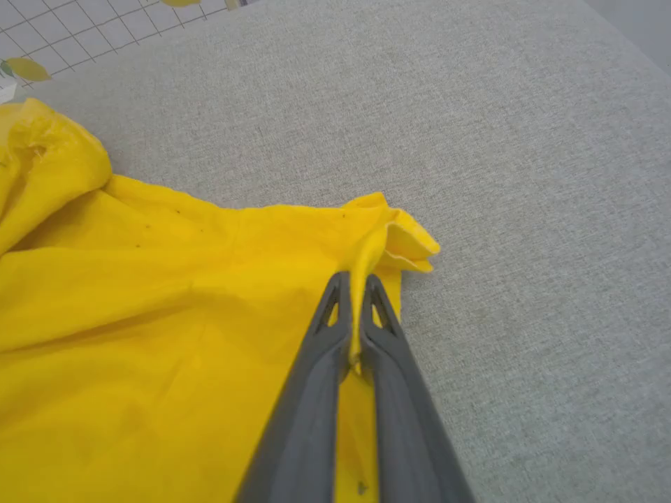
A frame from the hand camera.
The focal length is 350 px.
### How far is the spot at pixel x=226, y=428 from me, looking through this camera, in inches? Leave out the unit.
5.4

### How far is the spot at pixel x=559, y=299 from me, looking through this camera, in inches? Leave out the unit.
5.8

### How far is the spot at pixel x=272, y=365 from me, looking through this camera, in inches? Leave out the unit.
5.8

### How far is the spot at pixel x=542, y=140 from me, looking through this camera, in inches? Leave out the unit.
7.3

